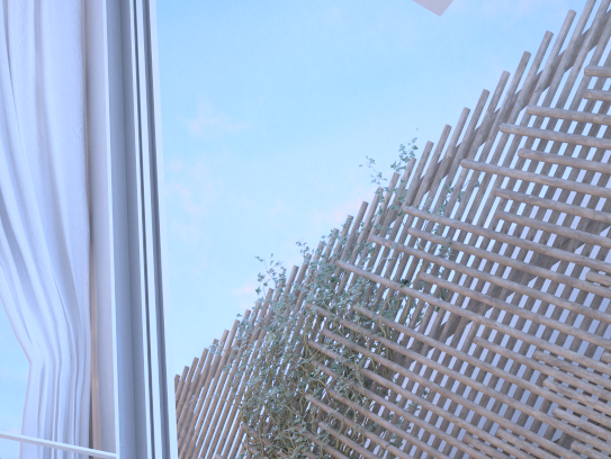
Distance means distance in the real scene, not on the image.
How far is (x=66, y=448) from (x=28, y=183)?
79cm

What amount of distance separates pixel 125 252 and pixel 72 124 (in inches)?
16.1

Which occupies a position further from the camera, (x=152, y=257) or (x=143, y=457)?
(x=152, y=257)

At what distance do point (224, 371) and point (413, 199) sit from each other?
140 centimetres

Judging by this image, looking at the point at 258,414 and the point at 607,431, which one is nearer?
the point at 607,431

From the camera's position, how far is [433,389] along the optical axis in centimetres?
404

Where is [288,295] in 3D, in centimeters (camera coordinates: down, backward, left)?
(32, -529, 9)

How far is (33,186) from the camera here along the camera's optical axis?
2649 mm

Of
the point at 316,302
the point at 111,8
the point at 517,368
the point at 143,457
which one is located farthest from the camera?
the point at 316,302

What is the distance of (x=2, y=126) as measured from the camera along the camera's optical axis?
2.74 meters

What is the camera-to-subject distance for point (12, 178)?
2648 millimetres

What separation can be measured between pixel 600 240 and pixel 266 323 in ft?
7.25

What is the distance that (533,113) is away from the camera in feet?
13.8

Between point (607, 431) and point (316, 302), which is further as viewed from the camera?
point (316, 302)

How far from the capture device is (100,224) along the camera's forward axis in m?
2.63

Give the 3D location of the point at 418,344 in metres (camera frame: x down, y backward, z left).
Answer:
(0.47, -4.34, -0.50)

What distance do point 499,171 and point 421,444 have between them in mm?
1127

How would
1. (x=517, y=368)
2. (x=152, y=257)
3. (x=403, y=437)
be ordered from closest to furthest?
(x=152, y=257) → (x=517, y=368) → (x=403, y=437)

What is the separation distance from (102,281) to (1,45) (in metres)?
0.71

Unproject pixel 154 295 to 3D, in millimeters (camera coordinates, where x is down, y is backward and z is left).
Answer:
(155, -2508, 381)

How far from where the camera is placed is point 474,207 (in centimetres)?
438

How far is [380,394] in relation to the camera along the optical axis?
4400mm

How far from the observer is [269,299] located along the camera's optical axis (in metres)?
5.40
